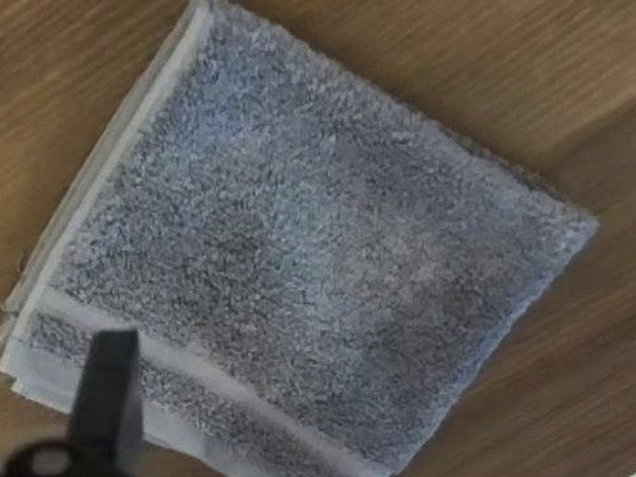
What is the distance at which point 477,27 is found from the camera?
0.331 metres

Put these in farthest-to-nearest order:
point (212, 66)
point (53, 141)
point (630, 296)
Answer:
point (630, 296)
point (53, 141)
point (212, 66)

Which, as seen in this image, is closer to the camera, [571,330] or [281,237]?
[281,237]

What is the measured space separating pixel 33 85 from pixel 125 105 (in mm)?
34

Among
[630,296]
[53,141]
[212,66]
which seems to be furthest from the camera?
[630,296]

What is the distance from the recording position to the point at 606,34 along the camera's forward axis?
1.105ft

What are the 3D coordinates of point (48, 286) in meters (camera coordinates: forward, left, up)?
(0.348, 0.101, -0.018)

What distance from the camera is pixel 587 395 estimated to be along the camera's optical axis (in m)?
0.402

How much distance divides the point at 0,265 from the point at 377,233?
144 millimetres

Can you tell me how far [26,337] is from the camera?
0.353 m

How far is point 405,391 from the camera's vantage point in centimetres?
36.8

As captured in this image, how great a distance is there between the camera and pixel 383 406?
1.214ft

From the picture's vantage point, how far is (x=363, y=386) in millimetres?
367

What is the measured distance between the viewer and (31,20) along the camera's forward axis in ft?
1.038

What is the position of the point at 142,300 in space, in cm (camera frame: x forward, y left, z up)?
(35.6, 6.7, -2.4)

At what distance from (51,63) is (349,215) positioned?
0.117 meters

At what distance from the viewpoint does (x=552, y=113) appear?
0.348 metres

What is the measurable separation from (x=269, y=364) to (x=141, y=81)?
0.390 ft

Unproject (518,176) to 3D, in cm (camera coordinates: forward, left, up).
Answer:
(34.5, -7.0, 2.2)

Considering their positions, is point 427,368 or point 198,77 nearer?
point 198,77

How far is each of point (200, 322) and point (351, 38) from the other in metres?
0.121

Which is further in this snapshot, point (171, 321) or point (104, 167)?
point (171, 321)
